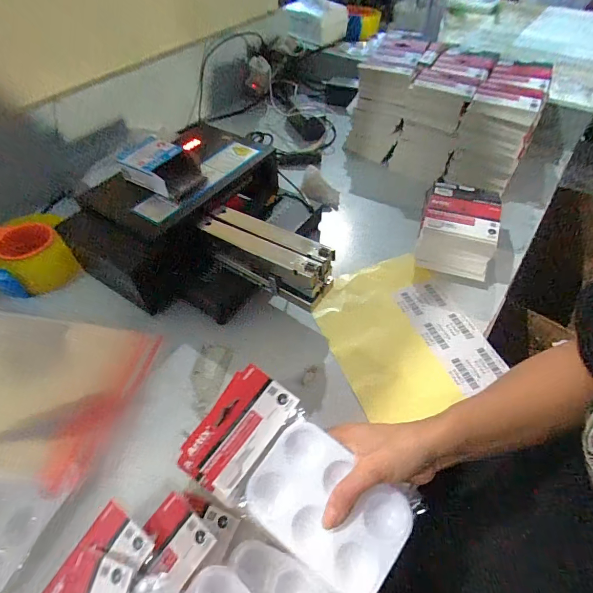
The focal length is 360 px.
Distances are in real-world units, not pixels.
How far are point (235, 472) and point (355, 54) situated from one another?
1.01 metres

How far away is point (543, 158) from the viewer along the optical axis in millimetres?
752

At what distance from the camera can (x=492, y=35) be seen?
102.4cm

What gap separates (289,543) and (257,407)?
0.356 feet

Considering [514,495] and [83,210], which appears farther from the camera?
[83,210]

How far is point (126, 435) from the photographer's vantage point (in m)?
0.41

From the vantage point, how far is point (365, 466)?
285mm

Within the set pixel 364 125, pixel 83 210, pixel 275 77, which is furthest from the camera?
pixel 275 77

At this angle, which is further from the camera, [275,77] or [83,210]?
[275,77]

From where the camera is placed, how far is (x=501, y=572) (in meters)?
0.41

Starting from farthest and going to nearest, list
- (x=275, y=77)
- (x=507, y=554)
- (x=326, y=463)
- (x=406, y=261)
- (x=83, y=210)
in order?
(x=275, y=77) → (x=406, y=261) → (x=83, y=210) → (x=507, y=554) → (x=326, y=463)

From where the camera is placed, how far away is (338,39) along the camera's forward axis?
97.9 cm

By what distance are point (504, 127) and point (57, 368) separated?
0.75 meters

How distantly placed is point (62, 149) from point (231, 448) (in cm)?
66.2

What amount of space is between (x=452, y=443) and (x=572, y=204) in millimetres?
730

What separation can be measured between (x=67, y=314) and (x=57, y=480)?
228 mm

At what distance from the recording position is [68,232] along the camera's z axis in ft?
1.65

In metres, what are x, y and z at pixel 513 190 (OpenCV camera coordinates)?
(0.468, -0.229, 0.771)

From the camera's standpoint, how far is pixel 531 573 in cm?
39.9

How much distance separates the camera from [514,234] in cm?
59.0

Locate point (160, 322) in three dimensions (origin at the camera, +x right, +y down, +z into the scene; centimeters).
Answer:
(-18.9, 3.6, 49.8)

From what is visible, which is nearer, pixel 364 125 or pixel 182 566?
pixel 182 566

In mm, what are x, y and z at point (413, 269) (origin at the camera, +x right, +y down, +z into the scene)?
(180, -41, 553)
